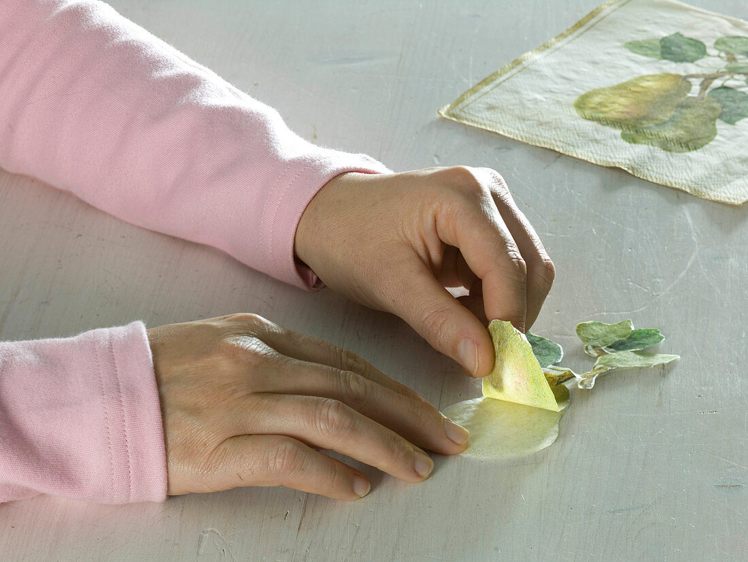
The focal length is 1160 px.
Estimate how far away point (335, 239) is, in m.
0.61
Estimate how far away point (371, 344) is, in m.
0.61
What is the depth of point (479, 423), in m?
0.57
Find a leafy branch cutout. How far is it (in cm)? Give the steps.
Location: (602, 349)
Edge pixels: (538, 359), (678, 356)
Size in pixels = √((678 - 538)² + (359 - 356)²) = 140 px
Real size ≈ 7.2 cm
Distance = focal length · real size / size in pixels = 1160 · 7.2 / 140 = 59.7 cm
